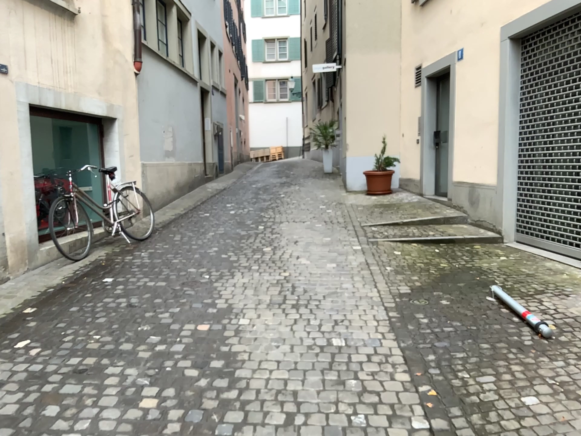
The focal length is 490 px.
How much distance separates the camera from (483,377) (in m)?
2.63

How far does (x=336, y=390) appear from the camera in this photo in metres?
2.59

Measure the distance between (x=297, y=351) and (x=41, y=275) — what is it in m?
2.99

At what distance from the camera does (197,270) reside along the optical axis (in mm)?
4738

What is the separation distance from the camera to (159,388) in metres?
2.62

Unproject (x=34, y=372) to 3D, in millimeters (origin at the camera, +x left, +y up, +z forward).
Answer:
(1457, -892, 2811)

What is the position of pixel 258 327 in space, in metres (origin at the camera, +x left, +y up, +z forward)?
(0.19, -0.76, 3.40)

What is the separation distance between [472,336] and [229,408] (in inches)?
65.1

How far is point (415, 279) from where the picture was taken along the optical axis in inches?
173

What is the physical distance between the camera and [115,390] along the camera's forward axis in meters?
2.59

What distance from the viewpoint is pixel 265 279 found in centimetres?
442

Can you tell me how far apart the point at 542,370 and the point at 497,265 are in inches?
89.4

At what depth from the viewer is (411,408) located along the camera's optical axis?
2.41 meters

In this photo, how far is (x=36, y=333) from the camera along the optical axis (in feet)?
10.9

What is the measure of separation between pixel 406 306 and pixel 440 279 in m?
0.83

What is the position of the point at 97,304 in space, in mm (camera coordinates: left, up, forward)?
(1500, -686, 3873)

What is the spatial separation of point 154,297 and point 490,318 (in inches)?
102
